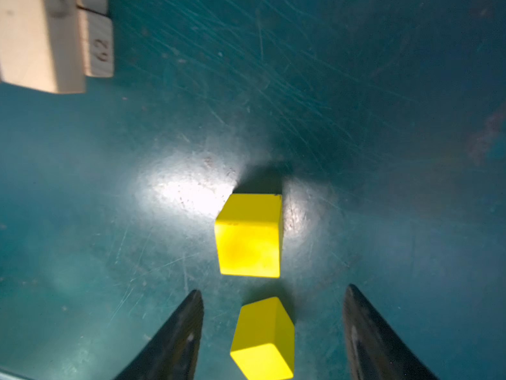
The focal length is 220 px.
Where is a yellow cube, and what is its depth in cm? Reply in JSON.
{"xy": [264, 344], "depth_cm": 12.7}
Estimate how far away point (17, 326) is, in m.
0.204
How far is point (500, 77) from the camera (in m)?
0.093
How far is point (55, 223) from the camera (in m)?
0.154
